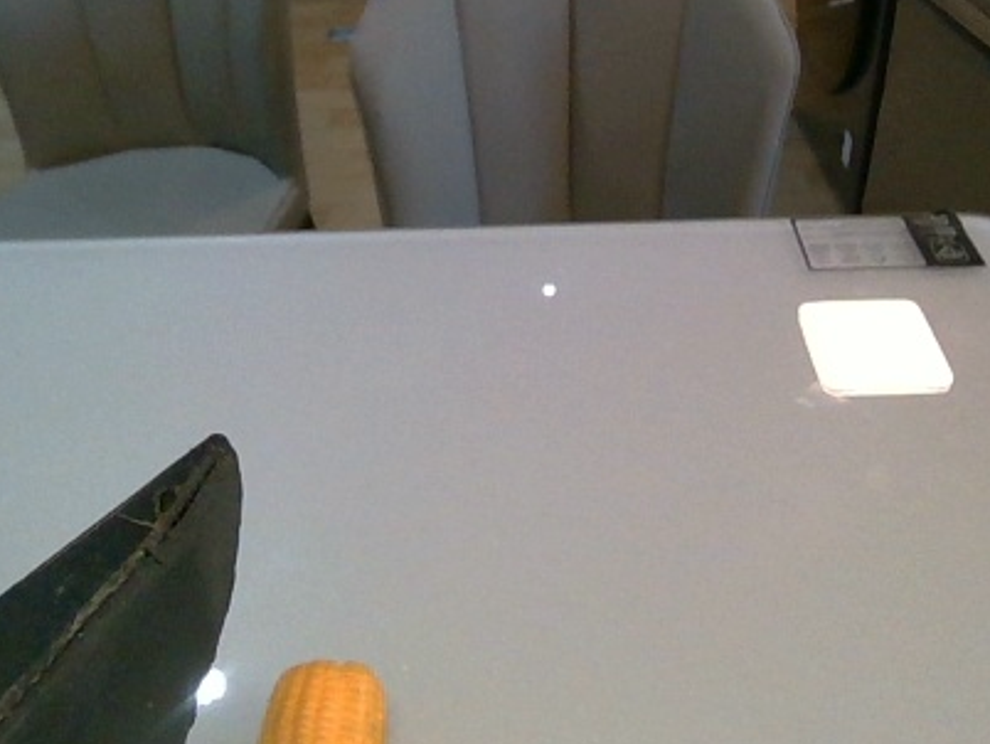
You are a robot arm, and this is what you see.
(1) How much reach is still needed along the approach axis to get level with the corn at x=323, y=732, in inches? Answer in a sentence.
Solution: Along the tool axis, the corn at x=323, y=732 sits beyond the tool tip by 6.3 in.
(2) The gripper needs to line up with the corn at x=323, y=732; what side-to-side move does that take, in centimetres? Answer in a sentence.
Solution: The lateral move that lines the hand up with the corn at x=323, y=732 is 10.1 cm to the left.
